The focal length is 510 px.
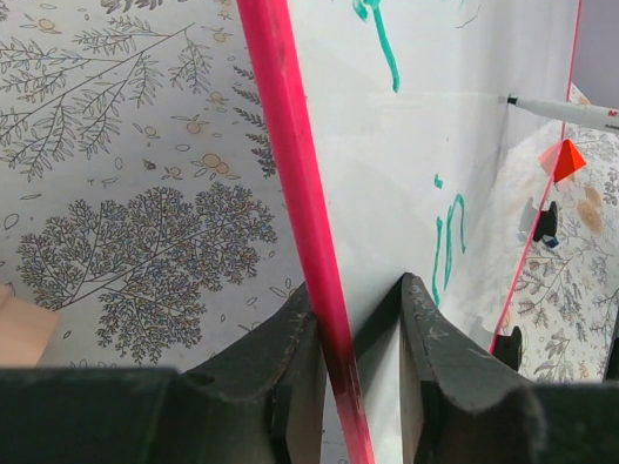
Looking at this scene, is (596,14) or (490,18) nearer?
(490,18)

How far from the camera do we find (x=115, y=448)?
37 mm

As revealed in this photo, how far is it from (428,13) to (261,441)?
0.10 meters

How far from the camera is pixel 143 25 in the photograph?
0.33 meters

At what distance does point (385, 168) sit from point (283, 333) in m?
0.04

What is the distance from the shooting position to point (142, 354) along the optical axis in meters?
0.24

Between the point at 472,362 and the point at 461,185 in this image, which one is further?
the point at 461,185

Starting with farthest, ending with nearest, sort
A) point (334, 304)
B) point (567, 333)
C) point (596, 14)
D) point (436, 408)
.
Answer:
point (596, 14)
point (567, 333)
point (334, 304)
point (436, 408)

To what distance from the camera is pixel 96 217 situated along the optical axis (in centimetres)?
26.2

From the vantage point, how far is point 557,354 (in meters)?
0.38

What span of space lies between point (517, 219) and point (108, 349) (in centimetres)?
23.3

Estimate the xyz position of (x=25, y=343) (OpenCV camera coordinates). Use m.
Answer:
(-0.105, 0.042, 0.201)

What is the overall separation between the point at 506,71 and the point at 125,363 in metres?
0.21

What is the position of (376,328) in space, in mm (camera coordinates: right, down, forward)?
(18, 25, 130)

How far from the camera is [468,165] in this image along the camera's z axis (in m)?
0.18

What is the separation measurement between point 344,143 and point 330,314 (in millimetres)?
36

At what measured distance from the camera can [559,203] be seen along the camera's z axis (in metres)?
0.49

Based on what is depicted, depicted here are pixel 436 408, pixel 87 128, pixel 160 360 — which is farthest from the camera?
pixel 87 128

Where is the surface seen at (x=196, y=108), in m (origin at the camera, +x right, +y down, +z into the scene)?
(-0.069, -0.077, 0.324)

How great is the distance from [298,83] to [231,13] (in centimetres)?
33.5

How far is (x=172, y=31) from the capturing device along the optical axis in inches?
13.53

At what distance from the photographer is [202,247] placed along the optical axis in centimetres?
28.2

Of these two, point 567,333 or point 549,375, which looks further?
point 567,333
